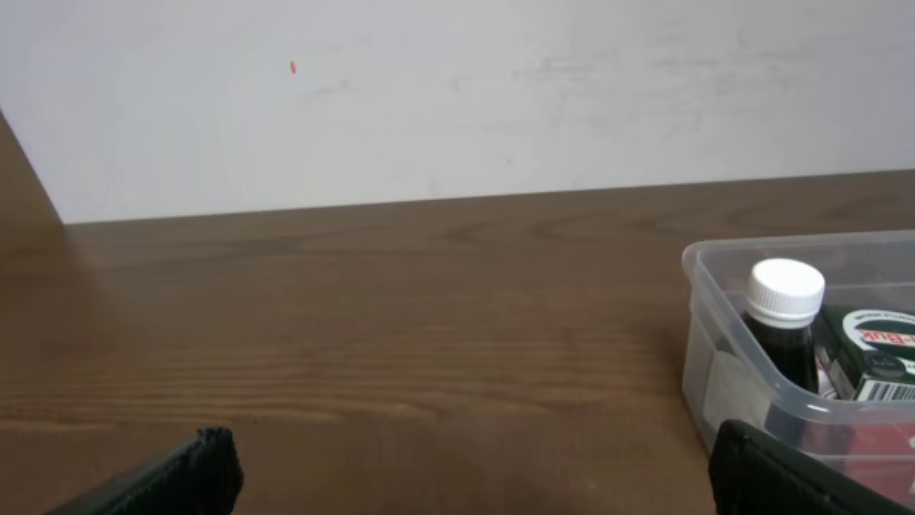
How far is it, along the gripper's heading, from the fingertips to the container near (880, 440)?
It's 7.6 centimetres.
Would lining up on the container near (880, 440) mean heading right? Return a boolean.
true
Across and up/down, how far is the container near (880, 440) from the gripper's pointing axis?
You'd move 16.6 centimetres to the right and 7.3 centimetres down.
